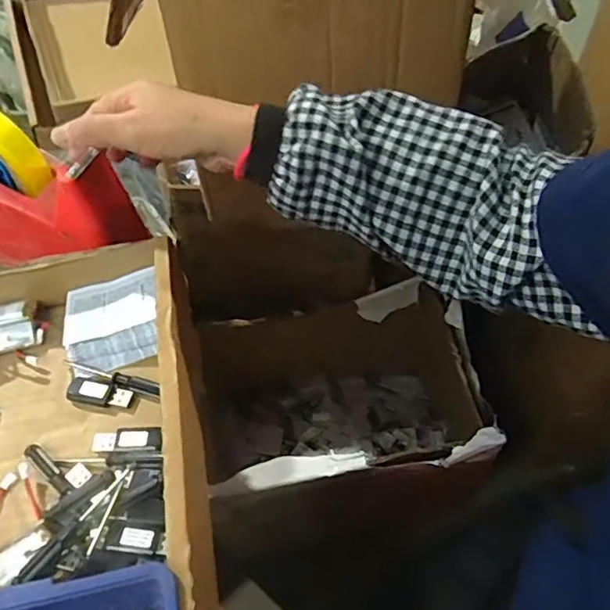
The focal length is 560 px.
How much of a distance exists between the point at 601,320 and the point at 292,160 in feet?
0.667

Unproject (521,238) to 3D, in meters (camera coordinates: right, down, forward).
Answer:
(0.125, -0.039, 0.322)

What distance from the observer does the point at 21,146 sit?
39.7 cm

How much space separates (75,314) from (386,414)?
759 mm

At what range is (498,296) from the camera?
0.340 meters

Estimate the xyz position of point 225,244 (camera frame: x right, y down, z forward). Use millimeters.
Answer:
(-119, -91, 840)

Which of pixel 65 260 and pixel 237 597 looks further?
pixel 237 597

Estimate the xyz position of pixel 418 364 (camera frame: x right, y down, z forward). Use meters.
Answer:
(0.239, 0.125, 1.182)

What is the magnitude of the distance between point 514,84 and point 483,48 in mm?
411

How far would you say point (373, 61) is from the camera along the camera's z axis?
1.697ft

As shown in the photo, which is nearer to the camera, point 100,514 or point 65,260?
point 100,514

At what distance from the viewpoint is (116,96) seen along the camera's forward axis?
0.389 metres

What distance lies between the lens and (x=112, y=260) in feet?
1.336

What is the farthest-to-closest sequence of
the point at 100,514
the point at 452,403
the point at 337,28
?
the point at 452,403 → the point at 337,28 → the point at 100,514

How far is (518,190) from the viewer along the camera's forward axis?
1.086 ft

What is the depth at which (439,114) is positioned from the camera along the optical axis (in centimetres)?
36.2

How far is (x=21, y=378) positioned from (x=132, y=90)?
21.8 cm

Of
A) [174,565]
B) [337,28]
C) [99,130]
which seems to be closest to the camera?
[174,565]

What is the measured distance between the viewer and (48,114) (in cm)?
89.8

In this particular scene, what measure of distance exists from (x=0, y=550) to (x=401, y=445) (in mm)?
800

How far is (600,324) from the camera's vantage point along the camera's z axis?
0.312m

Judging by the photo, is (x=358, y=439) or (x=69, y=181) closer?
(x=69, y=181)

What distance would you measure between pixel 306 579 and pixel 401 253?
2.619 ft
